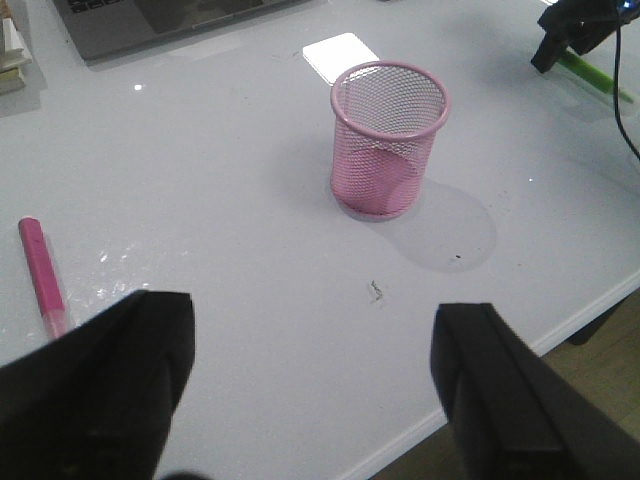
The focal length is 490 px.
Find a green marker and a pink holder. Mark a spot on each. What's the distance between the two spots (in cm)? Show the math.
Green marker: at (570, 60), depth ≈ 54.3 cm
Pink holder: at (390, 105), depth ≈ 41.1 cm
Gap in the image plane ≈ 23.0 cm
Depth gap = 54.3 − 41.1 = 13.2 cm
Distance = √(gap in the image plane² + depth gap²) = √(23.0² + 13.2²) = 26.5 cm
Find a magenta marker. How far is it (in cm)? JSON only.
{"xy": [45, 284], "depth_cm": 36.2}
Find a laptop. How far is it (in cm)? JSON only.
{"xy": [105, 27], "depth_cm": 56.1}
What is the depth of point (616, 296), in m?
0.384
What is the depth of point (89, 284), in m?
0.378
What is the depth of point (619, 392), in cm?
106.6
